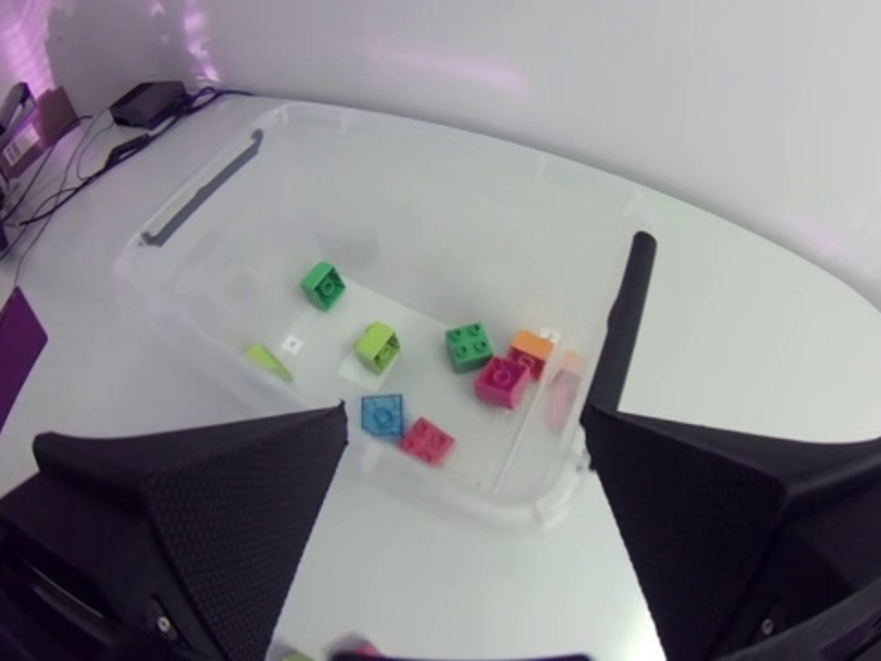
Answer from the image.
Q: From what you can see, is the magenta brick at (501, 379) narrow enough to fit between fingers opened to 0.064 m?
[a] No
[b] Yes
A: b
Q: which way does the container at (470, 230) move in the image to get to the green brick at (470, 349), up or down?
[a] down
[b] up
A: a
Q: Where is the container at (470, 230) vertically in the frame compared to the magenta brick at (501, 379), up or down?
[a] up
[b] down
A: a
